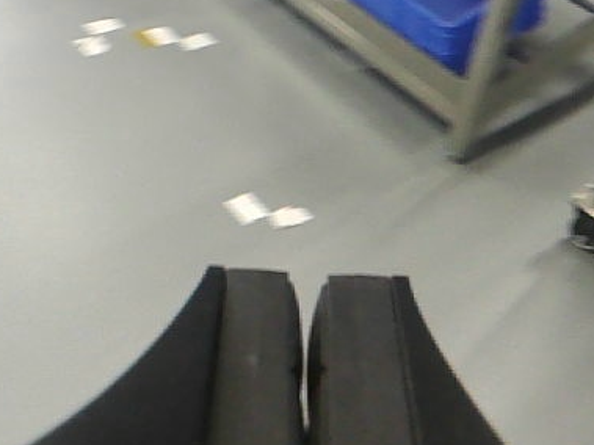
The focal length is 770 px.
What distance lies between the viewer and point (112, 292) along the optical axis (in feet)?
4.238

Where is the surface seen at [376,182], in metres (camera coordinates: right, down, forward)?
(0.157, -0.079, 1.522)

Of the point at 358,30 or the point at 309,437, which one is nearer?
the point at 309,437

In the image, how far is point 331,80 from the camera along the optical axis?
5.640 ft

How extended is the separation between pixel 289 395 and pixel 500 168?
5.092 ft

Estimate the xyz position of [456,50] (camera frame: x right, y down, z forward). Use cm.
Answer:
(30.3, -32.5, 144.9)

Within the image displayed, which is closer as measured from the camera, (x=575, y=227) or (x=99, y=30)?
(x=575, y=227)

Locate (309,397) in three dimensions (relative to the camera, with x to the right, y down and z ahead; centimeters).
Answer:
(0.2, 2.2, 10.1)

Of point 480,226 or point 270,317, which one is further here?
point 480,226

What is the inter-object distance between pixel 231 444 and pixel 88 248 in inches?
51.38

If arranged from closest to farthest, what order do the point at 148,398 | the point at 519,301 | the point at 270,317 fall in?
the point at 148,398
the point at 270,317
the point at 519,301

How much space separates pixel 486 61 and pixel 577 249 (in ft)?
1.290

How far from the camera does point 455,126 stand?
1.520m

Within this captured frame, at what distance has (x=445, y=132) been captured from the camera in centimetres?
164.4

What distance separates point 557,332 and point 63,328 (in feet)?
2.666

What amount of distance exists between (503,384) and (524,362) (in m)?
0.058

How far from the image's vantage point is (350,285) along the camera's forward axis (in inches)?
4.70

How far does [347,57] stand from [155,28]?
0.454 meters

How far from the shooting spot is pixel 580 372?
1.295 meters

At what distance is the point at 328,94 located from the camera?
5.536 ft

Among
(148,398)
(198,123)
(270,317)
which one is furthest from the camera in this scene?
(198,123)

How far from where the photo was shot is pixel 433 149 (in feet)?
5.261

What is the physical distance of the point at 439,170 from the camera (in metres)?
1.566
